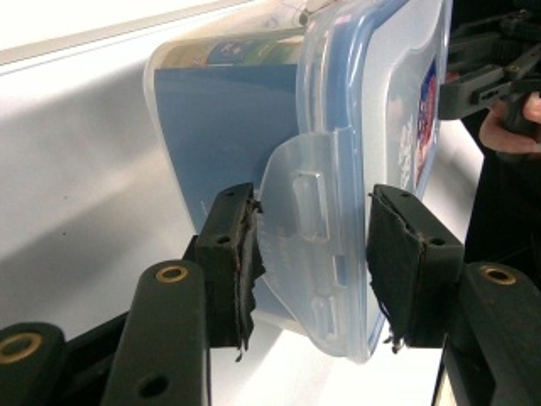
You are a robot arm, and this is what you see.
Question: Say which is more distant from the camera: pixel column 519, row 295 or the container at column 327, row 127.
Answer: the container at column 327, row 127

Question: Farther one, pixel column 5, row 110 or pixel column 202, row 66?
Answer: pixel column 5, row 110

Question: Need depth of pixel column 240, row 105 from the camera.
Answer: 3.9 in

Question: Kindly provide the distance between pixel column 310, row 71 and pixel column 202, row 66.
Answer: 1.3 in

